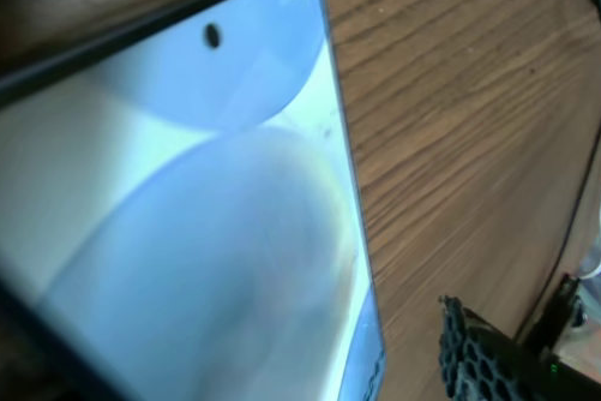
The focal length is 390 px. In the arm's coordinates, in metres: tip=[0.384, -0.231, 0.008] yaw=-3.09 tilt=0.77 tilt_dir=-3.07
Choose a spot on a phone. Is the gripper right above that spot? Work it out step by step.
Phone: at (157, 225)
Going straight down, the gripper lands at: (289, 294)
Offset right in the picture ≈ -0.030 m
Offset up in the picture ≈ 0.035 m
Picture right, in the arm's axes = (cos(yaw), sin(yaw)) = (cos(-3.09), sin(-3.09)) = (-0.999, -0.052)
Picture up, in the arm's axes = (-sin(yaw), cos(yaw)) = (0.052, -0.999)
Move = offset right * picture right + offset up * picture up = -0.030 * (-0.999, -0.052) + 0.035 * (0.052, -0.999) = (0.032, -0.033) m
Target = tip + move = (0.384, -0.231) + (0.032, -0.033) = (0.416, -0.264) m
Distance to move = sqrt(0.032^2 + (-0.033)^2) = 0.046 m
Lined up (within 0.02 m)? 0.046 >= 0.02, so no
